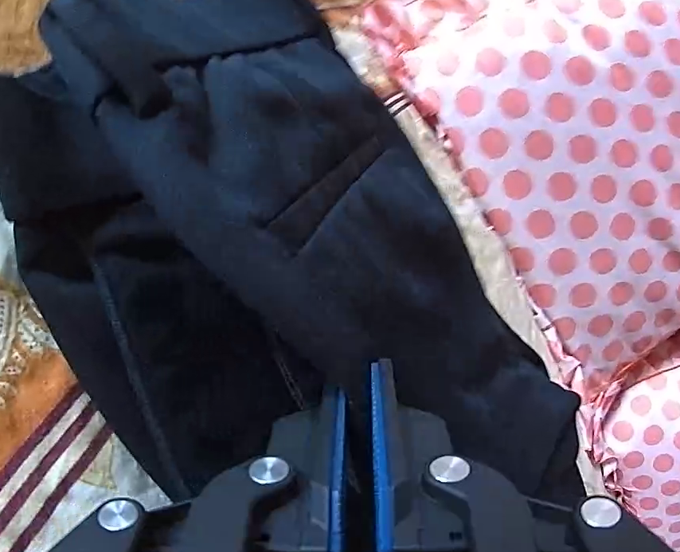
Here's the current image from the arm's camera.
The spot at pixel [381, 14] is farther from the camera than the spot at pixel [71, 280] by 31.5 centimetres.
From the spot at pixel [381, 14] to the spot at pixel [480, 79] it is 12.2 centimetres.
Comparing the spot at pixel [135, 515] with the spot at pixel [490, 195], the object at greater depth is the spot at pixel [490, 195].
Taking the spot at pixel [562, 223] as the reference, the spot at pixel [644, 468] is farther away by 7.4 centimetres.
